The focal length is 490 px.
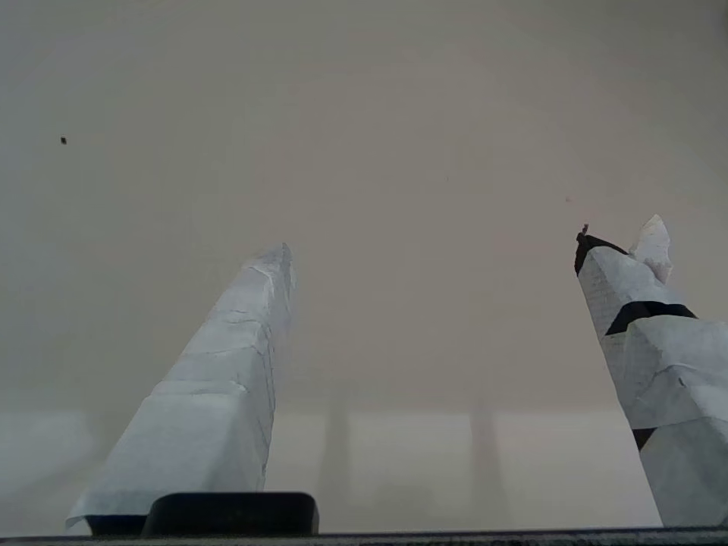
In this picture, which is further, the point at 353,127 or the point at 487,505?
the point at 353,127

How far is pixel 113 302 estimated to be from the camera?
0.228 metres

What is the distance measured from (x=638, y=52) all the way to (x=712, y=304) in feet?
0.493

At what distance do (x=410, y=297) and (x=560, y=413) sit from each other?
81 mm

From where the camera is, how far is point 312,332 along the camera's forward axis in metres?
0.219

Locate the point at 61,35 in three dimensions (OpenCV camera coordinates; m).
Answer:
(-0.175, -0.138, 0.294)

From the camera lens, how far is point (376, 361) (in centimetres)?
21.2

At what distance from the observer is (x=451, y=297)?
22.1 cm

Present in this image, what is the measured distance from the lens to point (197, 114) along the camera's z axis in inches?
10.44

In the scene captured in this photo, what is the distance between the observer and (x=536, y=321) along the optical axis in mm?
217

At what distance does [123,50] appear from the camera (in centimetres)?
28.7

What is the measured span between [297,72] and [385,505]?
0.224 meters

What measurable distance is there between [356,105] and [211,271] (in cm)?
11.5

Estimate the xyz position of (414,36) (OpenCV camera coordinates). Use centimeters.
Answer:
(2.9, -13.6, 28.0)

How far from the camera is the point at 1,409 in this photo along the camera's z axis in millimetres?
217

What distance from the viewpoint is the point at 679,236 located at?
227 mm

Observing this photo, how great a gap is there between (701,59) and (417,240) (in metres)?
0.200

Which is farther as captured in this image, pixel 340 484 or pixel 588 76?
pixel 588 76

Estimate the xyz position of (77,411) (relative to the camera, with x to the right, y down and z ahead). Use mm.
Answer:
(-121, 59, 214)

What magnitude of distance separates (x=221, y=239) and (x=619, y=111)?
0.218m
